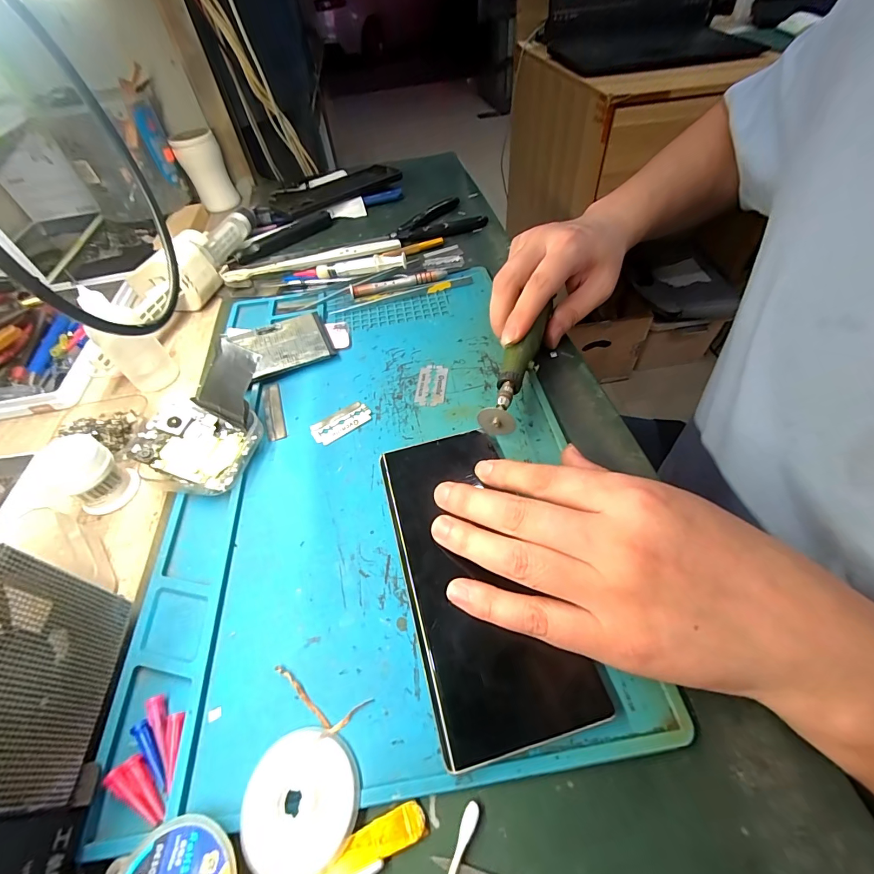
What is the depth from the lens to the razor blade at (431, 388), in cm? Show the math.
Opposite edges: (431, 364), (431, 407)
Actual size across the view ≈ 3.2 cm
Apparent size = 407 − 364 = 43 px
Focal length ≈ 400 px
Distance = focal length × actual size ÷ apparent size = 400 × 3.2 ÷ 43 = 29.8 cm
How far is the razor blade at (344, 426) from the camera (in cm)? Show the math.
Opposite edges: (313, 439), (369, 408)
Actual size across the view ≈ 4.5 cm
Apparent size = √((369 − 313)² + (439 − 408)²) = 64 px
Distance = focal length × actual size ÷ apparent size = 400 × 4.5 ÷ 64 = 28.1 cm
